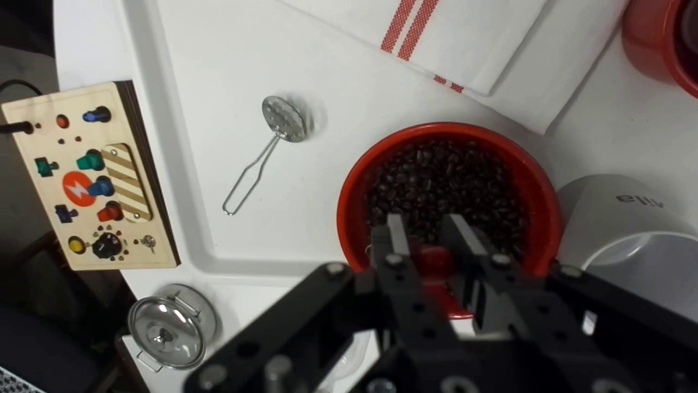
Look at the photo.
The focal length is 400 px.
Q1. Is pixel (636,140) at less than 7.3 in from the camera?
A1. No.

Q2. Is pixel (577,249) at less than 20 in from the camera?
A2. Yes.

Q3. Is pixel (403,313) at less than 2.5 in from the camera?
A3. No.

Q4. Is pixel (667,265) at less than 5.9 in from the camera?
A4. No.

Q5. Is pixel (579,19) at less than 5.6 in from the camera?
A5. No.

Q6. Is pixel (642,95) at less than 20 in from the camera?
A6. Yes.

